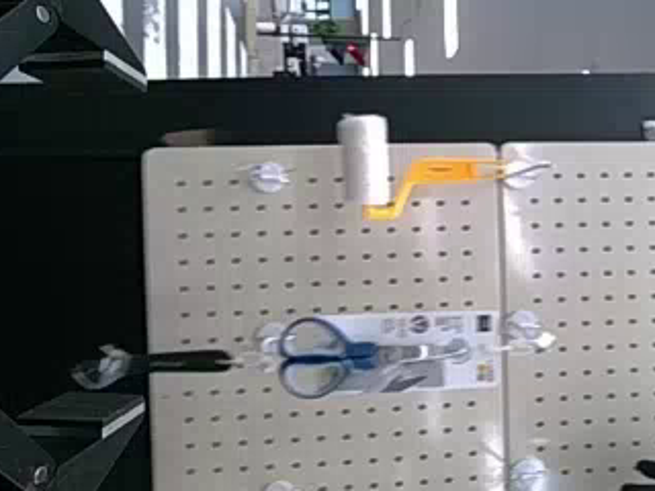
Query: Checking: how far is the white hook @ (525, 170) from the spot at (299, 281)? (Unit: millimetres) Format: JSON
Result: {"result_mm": 287}
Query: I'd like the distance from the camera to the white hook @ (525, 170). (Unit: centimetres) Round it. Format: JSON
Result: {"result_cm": 50}
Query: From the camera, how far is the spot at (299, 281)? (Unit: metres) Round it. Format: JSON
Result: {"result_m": 0.50}
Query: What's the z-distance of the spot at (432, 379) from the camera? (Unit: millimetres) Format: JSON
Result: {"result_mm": 413}
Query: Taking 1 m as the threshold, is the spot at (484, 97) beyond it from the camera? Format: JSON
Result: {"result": false}
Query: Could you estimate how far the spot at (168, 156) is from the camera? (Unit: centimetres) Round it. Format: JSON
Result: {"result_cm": 50}
